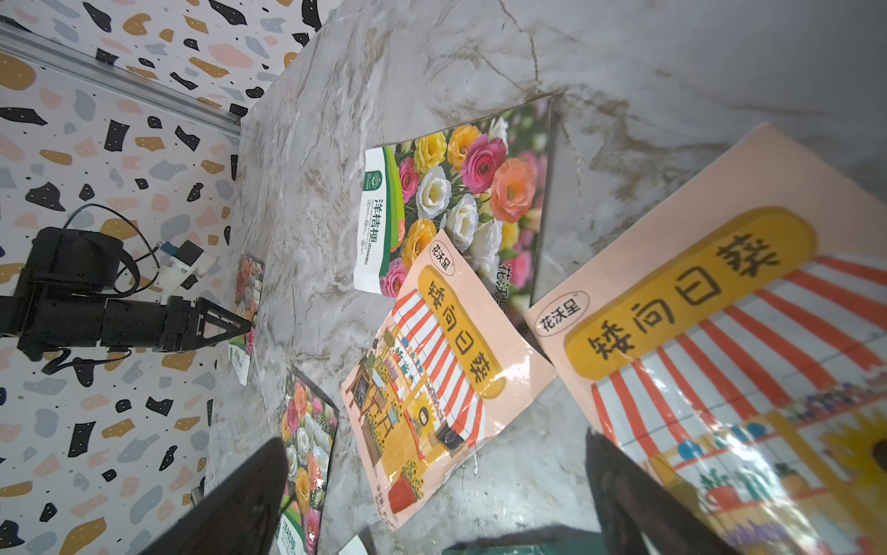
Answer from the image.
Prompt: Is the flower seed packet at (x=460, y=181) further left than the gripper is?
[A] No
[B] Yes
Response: A

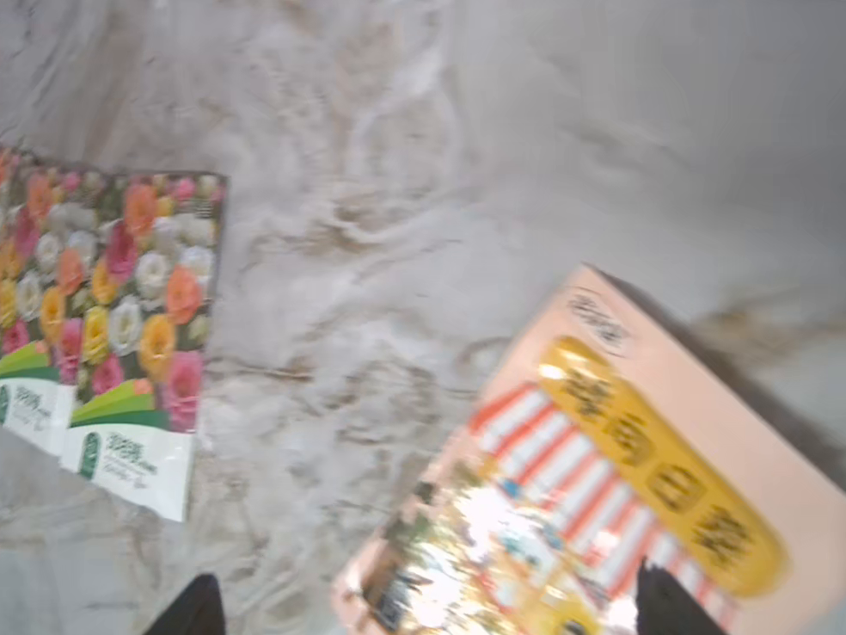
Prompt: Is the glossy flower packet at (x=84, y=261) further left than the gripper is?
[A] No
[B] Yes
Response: B

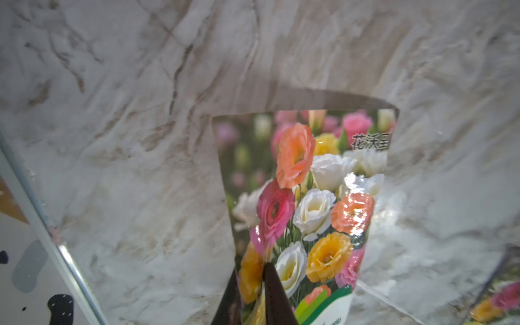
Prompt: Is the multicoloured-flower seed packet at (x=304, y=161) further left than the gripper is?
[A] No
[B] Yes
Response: A

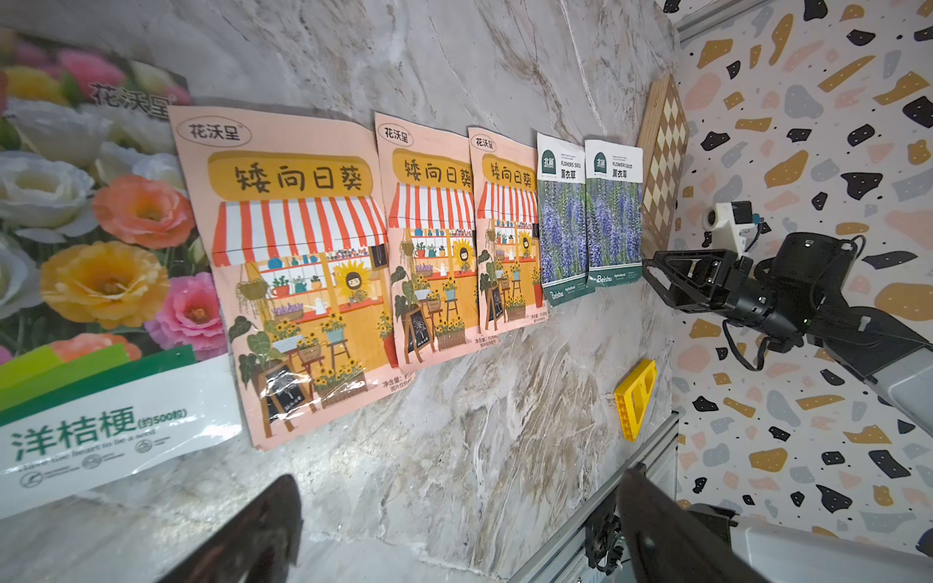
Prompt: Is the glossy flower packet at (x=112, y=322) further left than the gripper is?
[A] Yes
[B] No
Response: A

